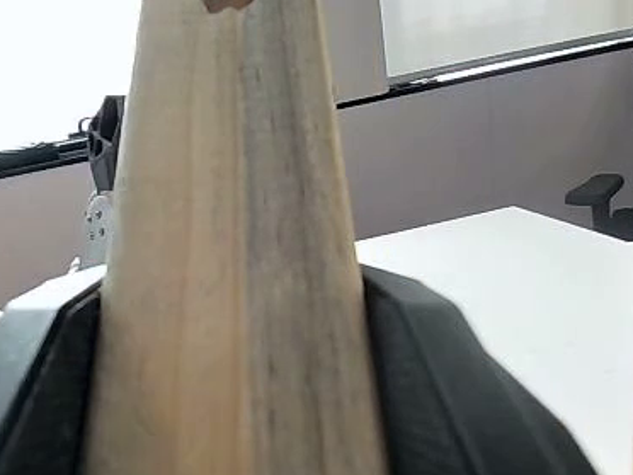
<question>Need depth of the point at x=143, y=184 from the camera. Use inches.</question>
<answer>I'd estimate 3.5 inches.</answer>
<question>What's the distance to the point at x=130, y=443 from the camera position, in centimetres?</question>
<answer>Around 7.1 centimetres.</answer>
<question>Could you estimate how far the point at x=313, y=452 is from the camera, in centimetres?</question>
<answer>Somewhere near 7.1 centimetres.</answer>
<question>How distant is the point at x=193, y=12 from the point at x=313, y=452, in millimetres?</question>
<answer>roughly 80 millimetres</answer>
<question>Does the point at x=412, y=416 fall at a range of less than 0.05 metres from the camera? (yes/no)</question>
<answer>No</answer>
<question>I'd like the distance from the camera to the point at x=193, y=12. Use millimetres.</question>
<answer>It's about 97 millimetres away.</answer>
